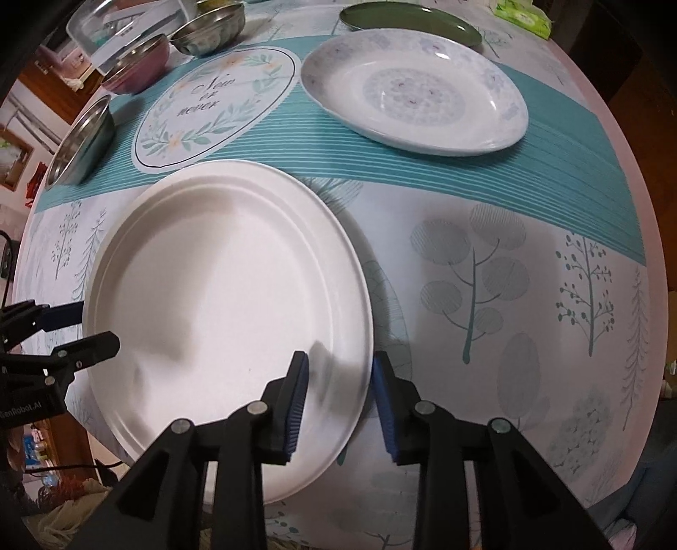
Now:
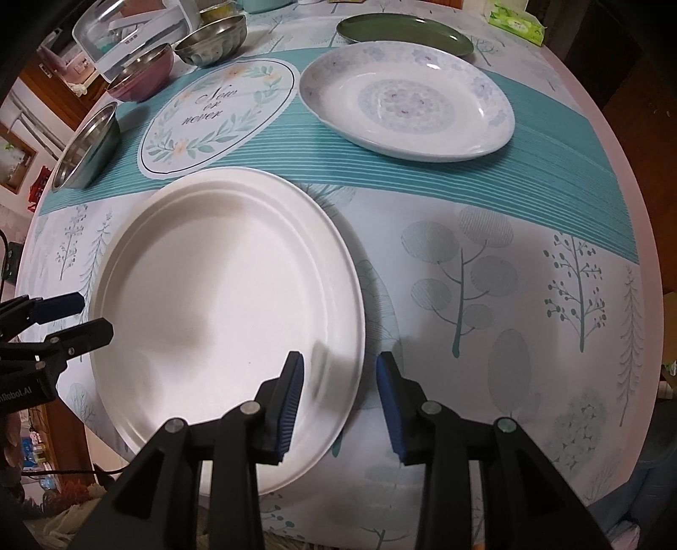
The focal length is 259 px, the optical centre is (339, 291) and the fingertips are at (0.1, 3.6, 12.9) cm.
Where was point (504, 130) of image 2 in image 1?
[517, 125]
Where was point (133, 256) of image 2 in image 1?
[127, 254]
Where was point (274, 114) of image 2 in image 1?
[274, 104]
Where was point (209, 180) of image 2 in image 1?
[206, 174]
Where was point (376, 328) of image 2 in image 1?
[385, 333]
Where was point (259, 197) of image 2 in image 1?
[258, 192]
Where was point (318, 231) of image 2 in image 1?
[321, 228]
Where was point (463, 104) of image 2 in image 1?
[474, 96]
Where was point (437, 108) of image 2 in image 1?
[446, 99]
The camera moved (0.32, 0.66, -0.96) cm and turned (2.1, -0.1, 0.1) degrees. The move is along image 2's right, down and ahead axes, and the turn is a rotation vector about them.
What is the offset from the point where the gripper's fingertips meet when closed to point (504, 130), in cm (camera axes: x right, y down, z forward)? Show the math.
Same point in image 1: (517, 125)
Lens distortion: too large to triangulate
Depth ≈ 13.9 cm
Right of the camera ≈ 12.6 cm
Down from the camera ≈ -12.3 cm
From the fingertips = (right, down, depth) - fingertips = (12.6, -12.3, 13.9) - (0.1, 3.6, 12.9) = (12.5, -15.9, 1.0) cm
Between the fingers? no
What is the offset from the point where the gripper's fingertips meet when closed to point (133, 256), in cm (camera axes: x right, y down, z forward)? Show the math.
Same point in image 1: (127, 254)
Lens distortion: too large to triangulate
Depth ≈ 16.3 cm
Right of the camera ≈ -17.0 cm
Down from the camera ≈ -2.9 cm
From the fingertips = (right, down, depth) - fingertips = (-17.0, -2.9, 16.3) - (0.1, 3.6, 12.9) = (-17.1, -6.5, 3.4) cm
Between the fingers? no
